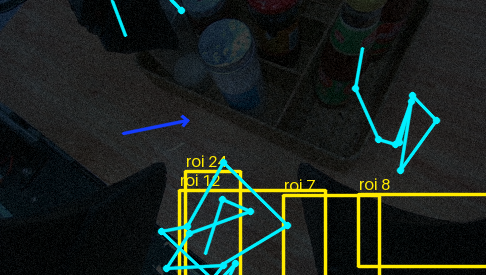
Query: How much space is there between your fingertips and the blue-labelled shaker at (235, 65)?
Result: 12.8 centimeters
